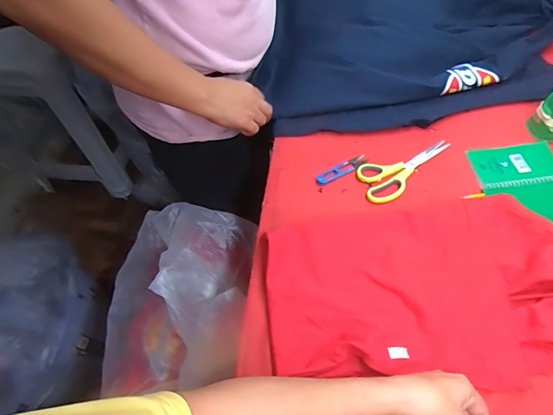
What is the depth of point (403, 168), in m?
0.605
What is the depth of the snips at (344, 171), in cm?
61.8
